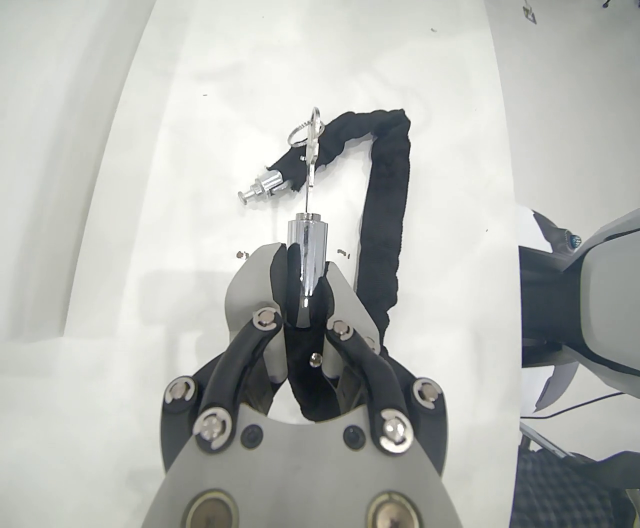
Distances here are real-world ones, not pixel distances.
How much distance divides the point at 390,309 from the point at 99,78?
0.278m

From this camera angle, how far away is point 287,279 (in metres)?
0.115

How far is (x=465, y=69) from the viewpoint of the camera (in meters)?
0.272

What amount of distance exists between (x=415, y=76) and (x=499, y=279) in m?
0.236

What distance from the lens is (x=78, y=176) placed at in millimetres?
146

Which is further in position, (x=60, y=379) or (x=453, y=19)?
(x=453, y=19)

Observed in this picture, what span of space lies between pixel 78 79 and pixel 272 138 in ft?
0.437

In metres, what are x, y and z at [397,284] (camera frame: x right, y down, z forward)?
(0.076, 0.014, 0.199)

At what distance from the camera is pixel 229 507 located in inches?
1.81

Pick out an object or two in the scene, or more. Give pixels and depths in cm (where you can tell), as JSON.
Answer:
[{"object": "key", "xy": [311, 154], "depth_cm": 12.8}, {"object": "desk", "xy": [175, 150], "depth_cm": 17.8}, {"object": "chain", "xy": [387, 211]}, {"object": "chrome lock cylinder", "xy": [308, 241], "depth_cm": 11.7}]

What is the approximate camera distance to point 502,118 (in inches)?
10.88

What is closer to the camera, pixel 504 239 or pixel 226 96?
pixel 226 96

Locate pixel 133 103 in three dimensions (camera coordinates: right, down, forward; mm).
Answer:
(-133, -126, 173)

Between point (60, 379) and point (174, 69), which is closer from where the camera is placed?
point (60, 379)

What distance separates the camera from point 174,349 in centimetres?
16.1

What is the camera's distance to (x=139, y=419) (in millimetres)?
150

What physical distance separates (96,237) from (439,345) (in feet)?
0.939

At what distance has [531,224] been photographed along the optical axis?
25.34 inches
